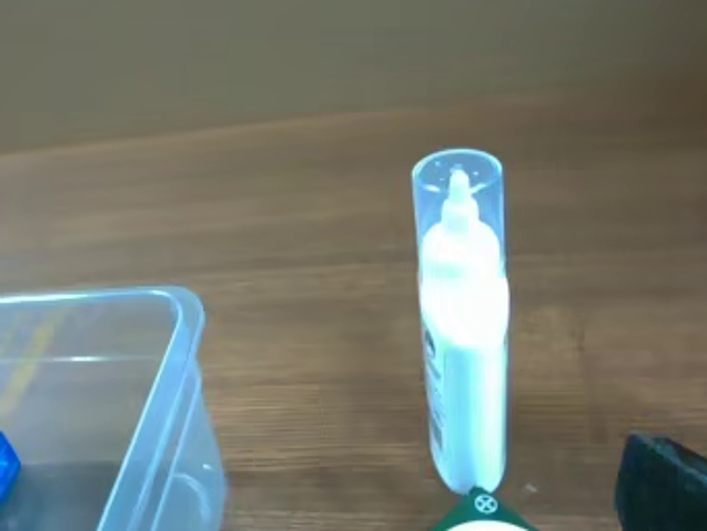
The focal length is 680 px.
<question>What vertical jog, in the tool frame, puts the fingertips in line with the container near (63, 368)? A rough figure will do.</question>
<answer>112 mm down</answer>
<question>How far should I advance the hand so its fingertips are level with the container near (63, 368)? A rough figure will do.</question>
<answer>169 mm</answer>
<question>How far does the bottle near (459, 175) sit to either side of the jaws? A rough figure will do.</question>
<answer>45 mm to the right</answer>
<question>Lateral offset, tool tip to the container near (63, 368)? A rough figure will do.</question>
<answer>111 mm to the left</answer>
